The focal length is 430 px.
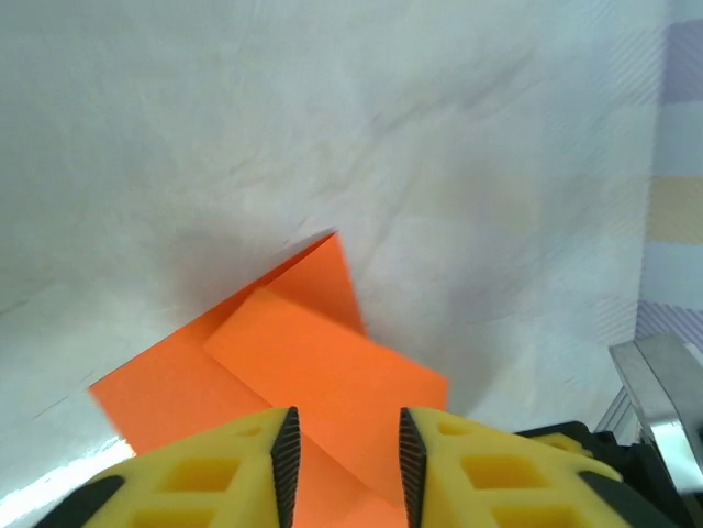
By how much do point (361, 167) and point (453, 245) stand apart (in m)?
0.08

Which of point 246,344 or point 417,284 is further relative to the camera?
point 417,284

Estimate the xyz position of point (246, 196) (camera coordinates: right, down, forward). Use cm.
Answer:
(-3.2, -2.2, 13.9)

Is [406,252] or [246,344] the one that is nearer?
[246,344]

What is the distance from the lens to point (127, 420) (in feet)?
0.40

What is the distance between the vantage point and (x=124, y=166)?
112mm

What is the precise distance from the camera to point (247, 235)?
14.1 centimetres

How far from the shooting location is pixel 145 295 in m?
0.12

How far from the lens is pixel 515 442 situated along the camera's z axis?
0.07 meters

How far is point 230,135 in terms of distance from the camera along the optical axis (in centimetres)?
13.2

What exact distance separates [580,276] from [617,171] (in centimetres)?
11.7

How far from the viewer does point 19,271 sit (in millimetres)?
100

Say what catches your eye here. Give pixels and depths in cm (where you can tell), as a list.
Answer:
- metal post (659, 385): 14.6 cm
- folded orange paper (319, 363)

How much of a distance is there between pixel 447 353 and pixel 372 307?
0.07 metres

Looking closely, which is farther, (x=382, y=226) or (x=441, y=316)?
(x=441, y=316)

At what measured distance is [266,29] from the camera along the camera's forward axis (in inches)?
5.30

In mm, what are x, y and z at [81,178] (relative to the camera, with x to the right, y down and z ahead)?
(-65, -22, 106)

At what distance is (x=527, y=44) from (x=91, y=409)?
27.7 centimetres
